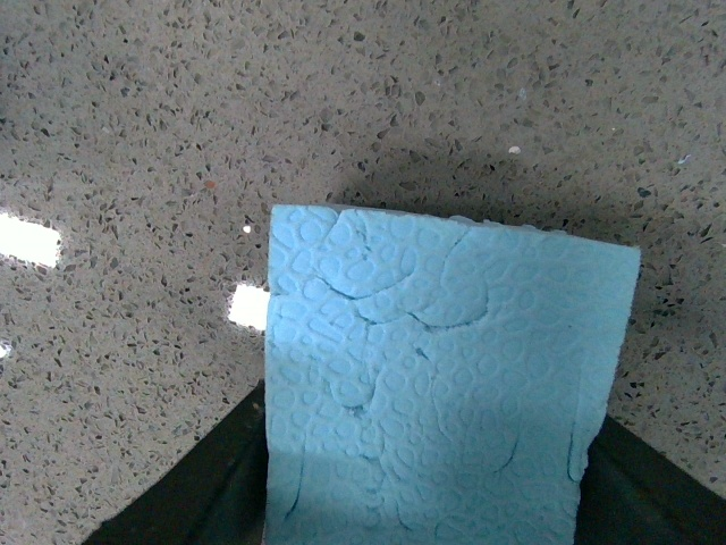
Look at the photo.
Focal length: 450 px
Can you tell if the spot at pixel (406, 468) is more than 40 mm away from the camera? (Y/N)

Y

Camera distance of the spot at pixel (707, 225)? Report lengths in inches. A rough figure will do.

roughly 5 in

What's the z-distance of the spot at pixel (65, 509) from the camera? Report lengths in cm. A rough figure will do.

roughly 15 cm

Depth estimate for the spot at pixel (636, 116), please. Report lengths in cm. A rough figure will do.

roughly 11 cm

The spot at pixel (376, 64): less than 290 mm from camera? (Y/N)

Y

